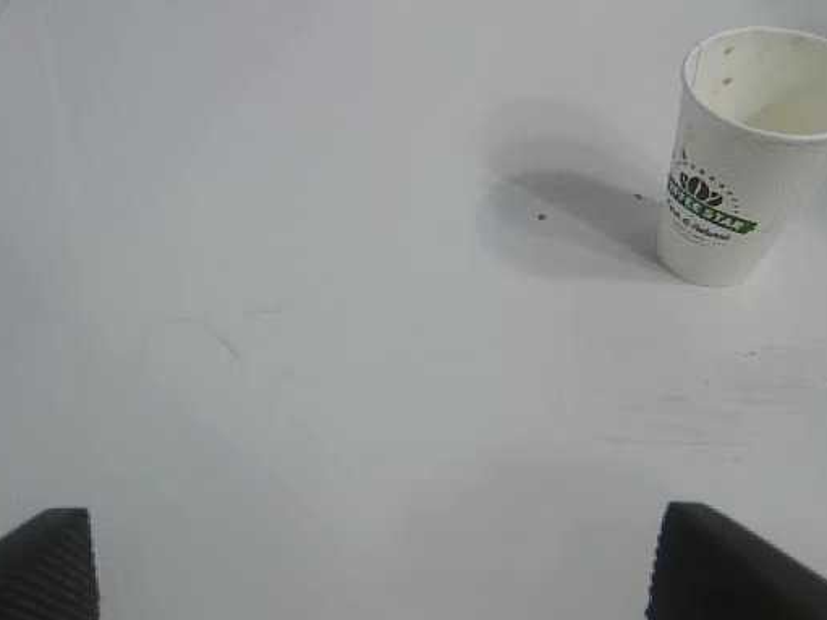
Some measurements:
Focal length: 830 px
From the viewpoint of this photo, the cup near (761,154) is 376 mm away.
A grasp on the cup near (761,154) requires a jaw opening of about 77 mm.
